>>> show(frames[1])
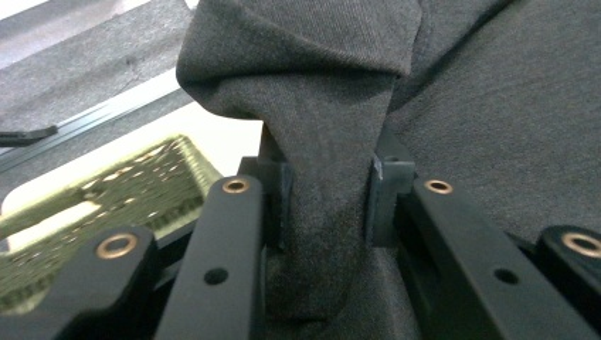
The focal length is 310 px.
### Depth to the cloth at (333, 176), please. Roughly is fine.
About 3 in

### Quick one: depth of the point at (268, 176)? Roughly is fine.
About 3 in

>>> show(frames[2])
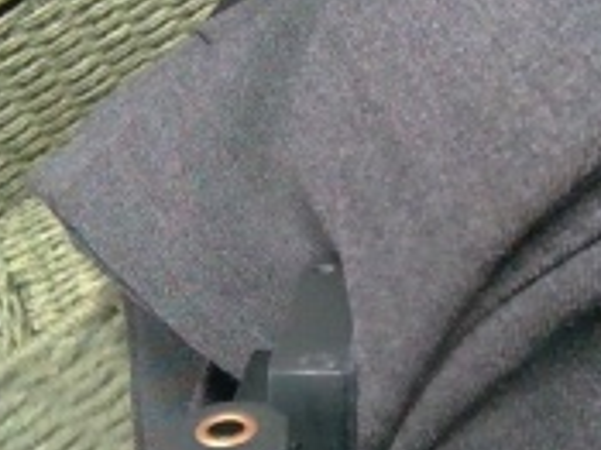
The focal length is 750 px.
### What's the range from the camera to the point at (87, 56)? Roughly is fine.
About 19 in

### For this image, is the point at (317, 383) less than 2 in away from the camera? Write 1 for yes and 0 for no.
0

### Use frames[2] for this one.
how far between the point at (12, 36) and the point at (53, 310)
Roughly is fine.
About 6 in

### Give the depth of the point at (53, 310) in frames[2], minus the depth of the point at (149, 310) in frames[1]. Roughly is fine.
14 in

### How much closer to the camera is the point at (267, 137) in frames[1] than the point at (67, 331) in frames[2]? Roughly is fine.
6 in

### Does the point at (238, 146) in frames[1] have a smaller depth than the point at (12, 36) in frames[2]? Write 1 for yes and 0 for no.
1

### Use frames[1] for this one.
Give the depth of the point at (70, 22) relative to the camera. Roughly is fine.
About 60 in

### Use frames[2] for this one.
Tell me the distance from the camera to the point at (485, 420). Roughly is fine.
About 3 in

